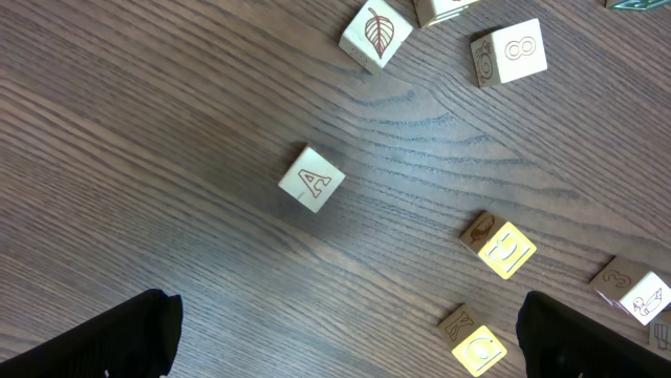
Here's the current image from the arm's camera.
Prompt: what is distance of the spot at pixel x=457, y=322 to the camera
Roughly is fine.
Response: It's roughly 25cm from the lens.

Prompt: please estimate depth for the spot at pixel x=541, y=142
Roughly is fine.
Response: Depth: 24cm.

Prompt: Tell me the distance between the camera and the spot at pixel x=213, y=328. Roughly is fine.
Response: Approximately 25cm.

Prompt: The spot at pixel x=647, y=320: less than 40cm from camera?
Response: yes

